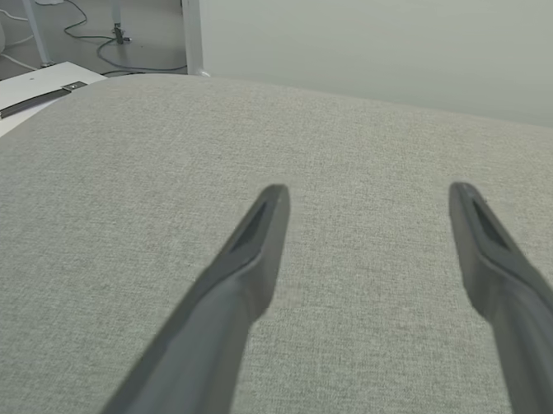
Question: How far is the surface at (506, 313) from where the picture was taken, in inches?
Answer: 2.8 inches.

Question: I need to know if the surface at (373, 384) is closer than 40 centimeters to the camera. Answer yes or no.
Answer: Yes.

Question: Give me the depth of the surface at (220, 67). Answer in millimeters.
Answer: 640 millimeters.

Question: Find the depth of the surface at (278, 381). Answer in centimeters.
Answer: 19.6 centimeters.

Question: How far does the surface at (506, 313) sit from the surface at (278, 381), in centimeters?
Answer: 14.6 centimeters.

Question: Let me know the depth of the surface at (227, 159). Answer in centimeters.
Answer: 31.8 centimeters.

